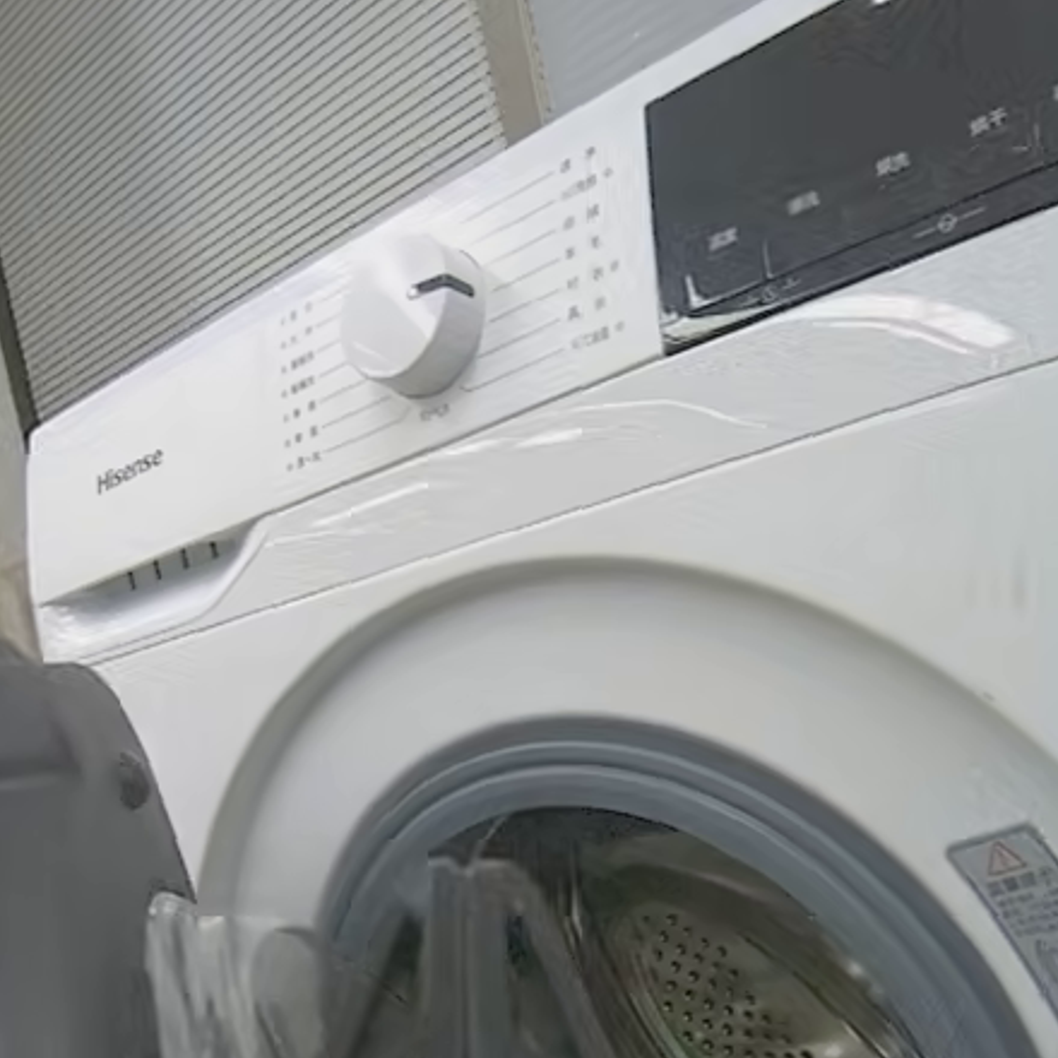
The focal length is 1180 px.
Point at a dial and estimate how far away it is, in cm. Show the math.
Pixel: (412, 316)
Endpoints: (413, 232), (413, 397)
Size in pixels = 397 - 232 = 165 px
Real size ~ 5.6 cm
Depth = focal length * real size / size in pixels = 1180 * 5.6 / 165 = 40.0 cm
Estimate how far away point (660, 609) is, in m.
0.388
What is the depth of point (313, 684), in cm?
48.4
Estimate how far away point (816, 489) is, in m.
0.340
